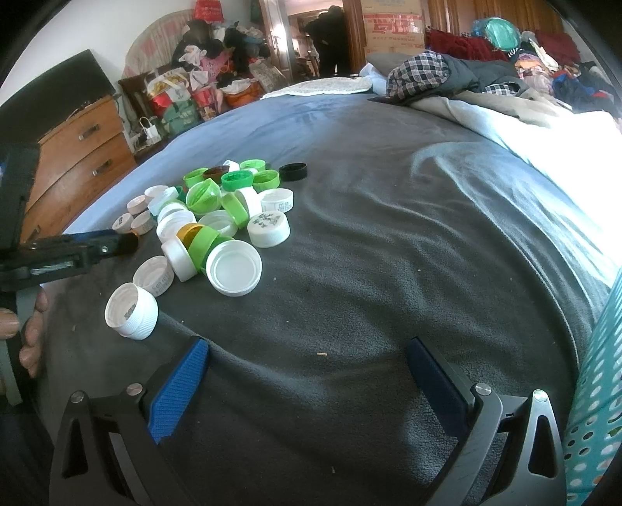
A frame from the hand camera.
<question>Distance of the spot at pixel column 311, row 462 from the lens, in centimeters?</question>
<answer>I'd estimate 6.8 cm.</answer>
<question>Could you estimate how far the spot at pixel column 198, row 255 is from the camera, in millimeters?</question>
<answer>Around 137 mm.</answer>
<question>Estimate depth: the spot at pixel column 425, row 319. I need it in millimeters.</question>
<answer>109 mm, roughly.</answer>
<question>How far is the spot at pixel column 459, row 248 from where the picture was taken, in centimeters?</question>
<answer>Somewhere near 13.9 cm.</answer>
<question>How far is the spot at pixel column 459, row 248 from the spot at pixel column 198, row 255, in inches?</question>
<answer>Just about 6.7 in.</answer>
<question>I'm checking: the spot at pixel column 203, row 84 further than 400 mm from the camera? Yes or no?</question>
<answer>Yes</answer>
